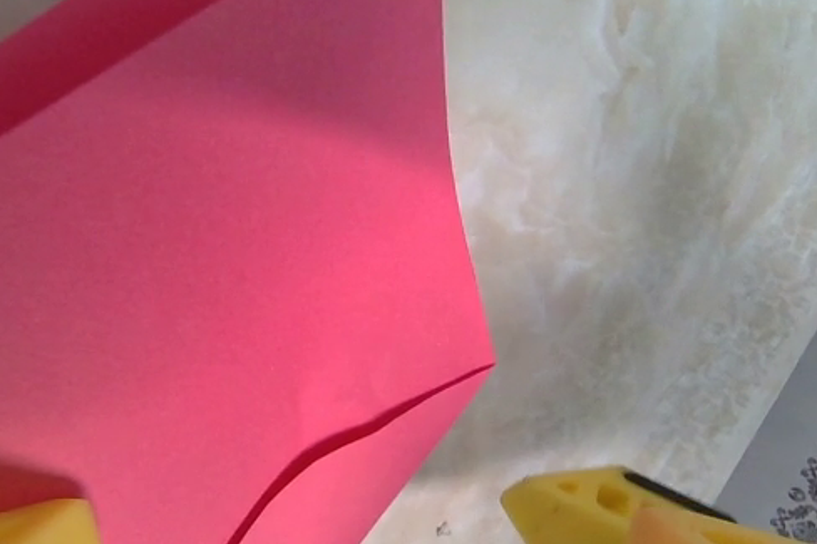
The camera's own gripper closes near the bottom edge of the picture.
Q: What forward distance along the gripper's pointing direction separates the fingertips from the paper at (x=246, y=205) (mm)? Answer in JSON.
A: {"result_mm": 32}
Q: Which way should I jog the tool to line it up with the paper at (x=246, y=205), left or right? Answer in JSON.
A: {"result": "left"}
